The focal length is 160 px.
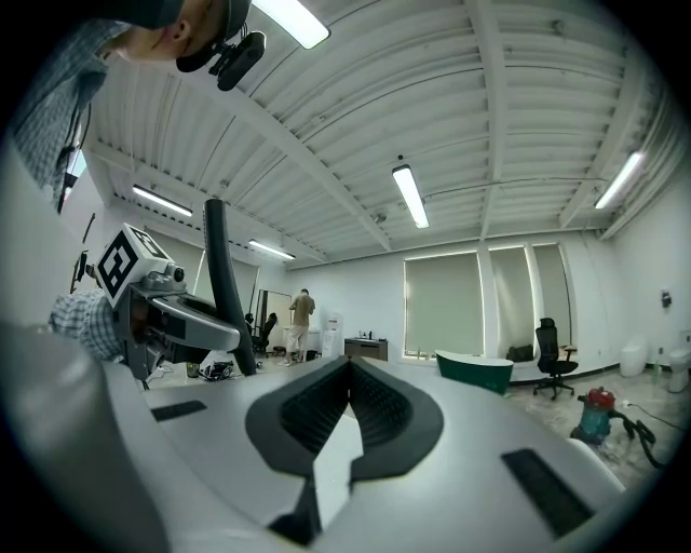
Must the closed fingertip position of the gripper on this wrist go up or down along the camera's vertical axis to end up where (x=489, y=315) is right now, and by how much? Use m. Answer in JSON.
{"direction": "down", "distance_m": 0.760}

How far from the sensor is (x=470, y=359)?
6.925 feet

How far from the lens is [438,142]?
1.332 meters

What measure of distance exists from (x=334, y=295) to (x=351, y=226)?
80.82 inches

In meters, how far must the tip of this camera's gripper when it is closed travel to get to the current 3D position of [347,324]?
4.102

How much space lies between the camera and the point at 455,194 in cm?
205.9

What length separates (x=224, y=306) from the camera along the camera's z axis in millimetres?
154

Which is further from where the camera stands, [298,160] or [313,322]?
[313,322]

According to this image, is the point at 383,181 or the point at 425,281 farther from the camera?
the point at 425,281

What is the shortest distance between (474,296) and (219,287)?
12.342 ft

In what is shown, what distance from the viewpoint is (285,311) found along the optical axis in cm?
511.7

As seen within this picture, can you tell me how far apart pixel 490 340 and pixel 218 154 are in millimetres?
5235

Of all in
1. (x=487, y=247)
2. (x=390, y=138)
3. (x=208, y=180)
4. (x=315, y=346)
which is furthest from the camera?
(x=315, y=346)

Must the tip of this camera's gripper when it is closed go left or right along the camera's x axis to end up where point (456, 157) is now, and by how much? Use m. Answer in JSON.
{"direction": "right", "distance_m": 1.277}

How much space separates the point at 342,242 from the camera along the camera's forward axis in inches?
154.86

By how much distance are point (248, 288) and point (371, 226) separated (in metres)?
4.288

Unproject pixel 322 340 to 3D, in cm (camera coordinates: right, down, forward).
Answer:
(-71.9, 187.0, 426.4)

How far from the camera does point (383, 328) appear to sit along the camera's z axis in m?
3.533

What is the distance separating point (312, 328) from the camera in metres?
4.479

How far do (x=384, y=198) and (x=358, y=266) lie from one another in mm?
2202

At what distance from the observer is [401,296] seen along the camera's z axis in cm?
355.3

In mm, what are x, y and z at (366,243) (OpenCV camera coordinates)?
(448, -729, 3930)

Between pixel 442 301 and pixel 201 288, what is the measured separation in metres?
6.129

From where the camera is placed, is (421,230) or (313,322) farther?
(313,322)

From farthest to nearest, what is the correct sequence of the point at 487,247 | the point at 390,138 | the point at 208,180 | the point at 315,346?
the point at 315,346
the point at 487,247
the point at 208,180
the point at 390,138

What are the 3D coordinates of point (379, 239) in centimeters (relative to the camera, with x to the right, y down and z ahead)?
(63.6, -69.3, 323.5)

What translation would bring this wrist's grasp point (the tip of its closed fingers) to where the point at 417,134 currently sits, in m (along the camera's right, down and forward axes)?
(0.723, -1.495, 1.199)
